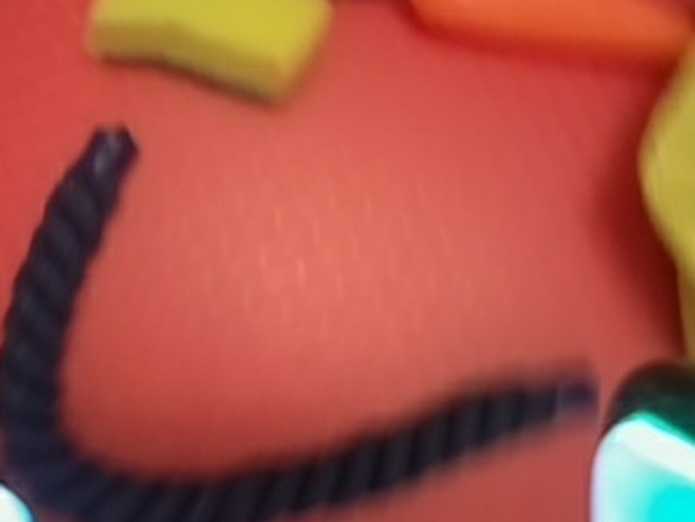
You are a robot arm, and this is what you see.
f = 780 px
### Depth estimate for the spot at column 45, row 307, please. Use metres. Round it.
~0.22 m.

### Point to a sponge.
column 211, row 10

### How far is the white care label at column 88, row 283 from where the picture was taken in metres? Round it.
Not in this picture.

